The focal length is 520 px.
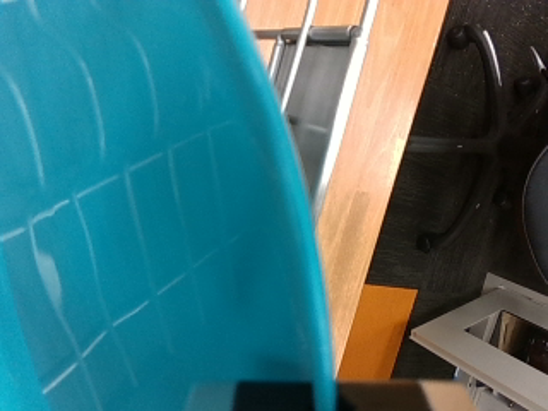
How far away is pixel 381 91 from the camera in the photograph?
378mm

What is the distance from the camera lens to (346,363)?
153.8 centimetres

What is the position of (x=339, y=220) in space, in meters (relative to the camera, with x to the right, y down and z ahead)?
(0.042, 0.012, 0.387)

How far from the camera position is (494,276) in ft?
5.93

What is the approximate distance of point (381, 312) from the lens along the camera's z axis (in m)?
1.56

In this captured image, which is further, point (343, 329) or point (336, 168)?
point (343, 329)

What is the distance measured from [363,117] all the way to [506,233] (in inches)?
63.49

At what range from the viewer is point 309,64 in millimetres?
237

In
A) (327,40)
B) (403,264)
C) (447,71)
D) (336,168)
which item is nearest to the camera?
(327,40)

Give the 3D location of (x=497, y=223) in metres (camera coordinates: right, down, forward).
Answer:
(0.721, 0.064, 1.771)

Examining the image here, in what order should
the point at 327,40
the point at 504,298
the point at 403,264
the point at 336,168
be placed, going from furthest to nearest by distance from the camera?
1. the point at 504,298
2. the point at 403,264
3. the point at 336,168
4. the point at 327,40

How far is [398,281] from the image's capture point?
157.5 centimetres

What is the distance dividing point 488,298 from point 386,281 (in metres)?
0.46

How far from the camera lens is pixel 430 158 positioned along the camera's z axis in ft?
4.94

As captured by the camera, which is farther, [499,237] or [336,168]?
[499,237]

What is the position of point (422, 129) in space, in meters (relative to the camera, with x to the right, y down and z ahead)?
(0.379, -0.205, 1.429)

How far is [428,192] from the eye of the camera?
60.67 inches

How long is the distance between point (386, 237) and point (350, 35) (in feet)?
4.36

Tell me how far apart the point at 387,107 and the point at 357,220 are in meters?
0.09

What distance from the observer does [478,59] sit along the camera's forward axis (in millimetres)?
1484

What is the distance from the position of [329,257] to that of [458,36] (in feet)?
3.81

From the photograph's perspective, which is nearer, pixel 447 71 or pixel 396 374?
pixel 447 71

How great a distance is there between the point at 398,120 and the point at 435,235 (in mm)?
1214
